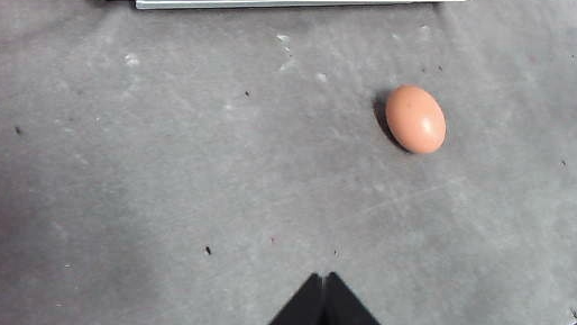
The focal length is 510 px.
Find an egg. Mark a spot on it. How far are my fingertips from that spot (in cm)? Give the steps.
Where the fingertips would meet: at (329, 286), depth: about 12.3 cm
Egg: at (417, 118), depth: about 41.0 cm
Ahead = object depth - fingertip depth = 41.0 - 12.3 = 28.7 cm
Right of the fingertips: about 7.3 cm
Down from the fingertips: about -6.6 cm
Straight-line distance = sqrt(ahead^2 + right^2 + down^2) = sqrt(28.7^2 + 7.3^2 + (-6.6)^2) = 30.3 cm
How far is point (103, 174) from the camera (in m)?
0.295
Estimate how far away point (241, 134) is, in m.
0.354
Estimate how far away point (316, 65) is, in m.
0.419
